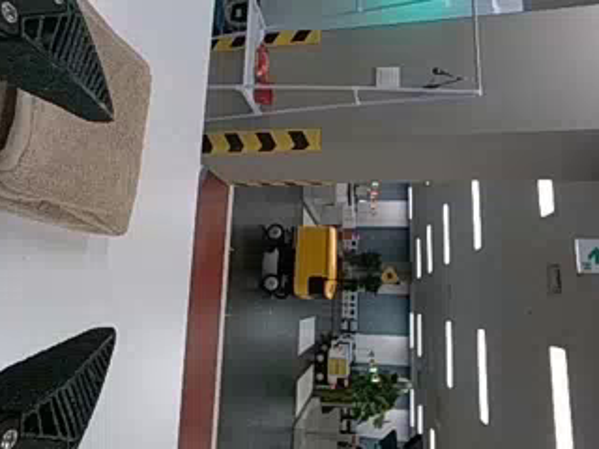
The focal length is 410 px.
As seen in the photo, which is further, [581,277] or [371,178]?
[581,277]

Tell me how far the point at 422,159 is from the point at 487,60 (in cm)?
61.0

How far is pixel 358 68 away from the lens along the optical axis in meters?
2.295

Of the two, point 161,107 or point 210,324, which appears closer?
point 161,107

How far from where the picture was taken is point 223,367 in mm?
3082

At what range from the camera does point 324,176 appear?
2.827m

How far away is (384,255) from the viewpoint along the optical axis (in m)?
11.920

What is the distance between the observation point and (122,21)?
42.6 centimetres

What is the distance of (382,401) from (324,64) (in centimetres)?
790.9

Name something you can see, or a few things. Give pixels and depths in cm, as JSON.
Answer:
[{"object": "towel", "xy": [88, 159], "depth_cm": 31.0}]

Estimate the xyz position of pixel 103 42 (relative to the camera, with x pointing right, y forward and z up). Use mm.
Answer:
(-165, 331, 154)

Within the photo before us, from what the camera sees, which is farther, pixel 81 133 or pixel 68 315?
pixel 68 315

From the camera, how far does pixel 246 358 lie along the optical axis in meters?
3.633

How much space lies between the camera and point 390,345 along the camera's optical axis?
36.166 feet

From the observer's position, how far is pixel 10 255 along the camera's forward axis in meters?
0.287

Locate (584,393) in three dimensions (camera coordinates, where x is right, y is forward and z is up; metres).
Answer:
(2.177, 3.224, -1.297)

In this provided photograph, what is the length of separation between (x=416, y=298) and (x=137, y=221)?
37.372 feet

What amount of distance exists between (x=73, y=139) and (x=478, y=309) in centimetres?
666.6
